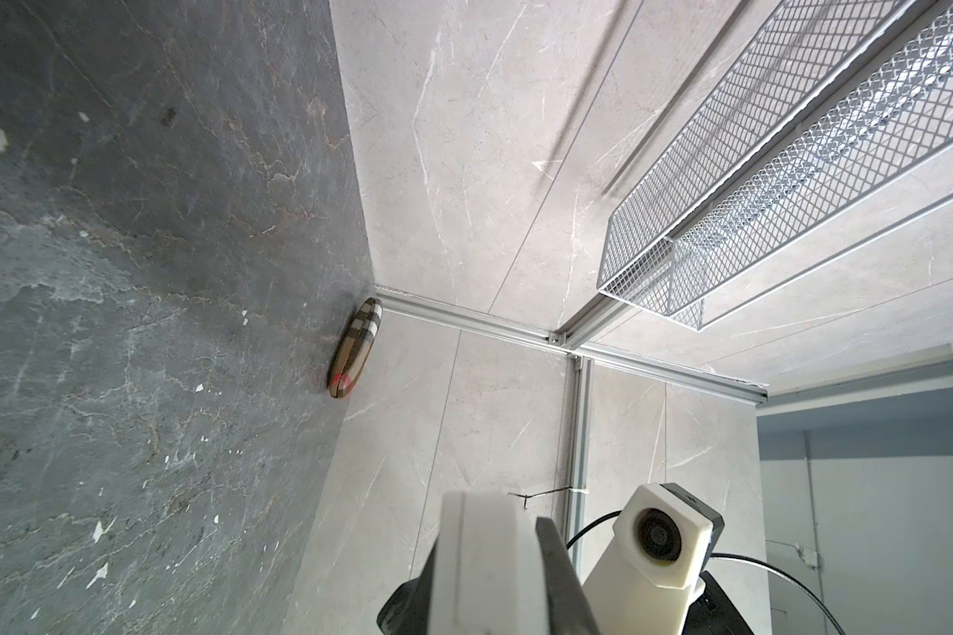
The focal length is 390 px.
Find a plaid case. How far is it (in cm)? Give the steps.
Position in the image: (352, 352)
Opposite edges: (335, 397), (373, 297)
Span in pixels = √((373 − 335)² + (397 − 297)²) = 107 px
Actual span ≈ 15.0 cm
Distance from the camera = focal length × actual span ÷ span in pixels = 390 × 15.0 ÷ 107 = 54.7 cm
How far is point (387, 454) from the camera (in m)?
0.748
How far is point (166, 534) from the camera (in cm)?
23.2
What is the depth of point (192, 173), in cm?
18.6
